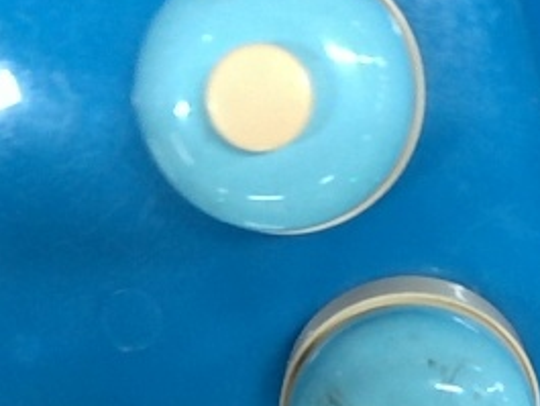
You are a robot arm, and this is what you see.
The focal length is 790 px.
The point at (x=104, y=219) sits 20.3 cm from the camera.
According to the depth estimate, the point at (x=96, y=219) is 20.3 cm from the camera.
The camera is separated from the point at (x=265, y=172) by 15.5 cm.
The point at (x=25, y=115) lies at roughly 20.0 cm from the camera.
